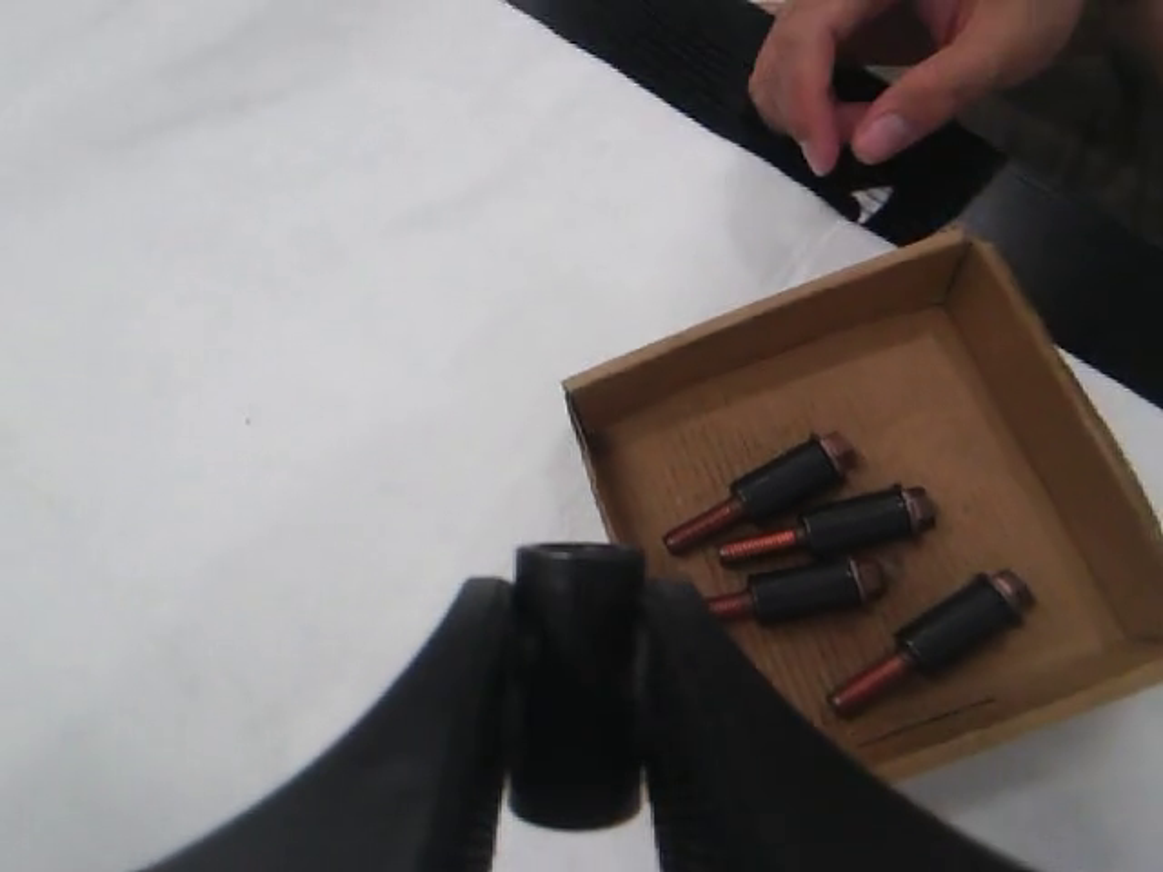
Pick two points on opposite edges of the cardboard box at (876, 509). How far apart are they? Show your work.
Real size: about 15.4 cm
Endpoints: (792, 291), (969, 751)
Apparent size = sqrt((969 - 792)^2 + (751 - 291)^2) = 493 px
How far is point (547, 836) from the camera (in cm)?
30.4
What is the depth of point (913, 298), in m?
0.337
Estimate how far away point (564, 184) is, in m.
0.383
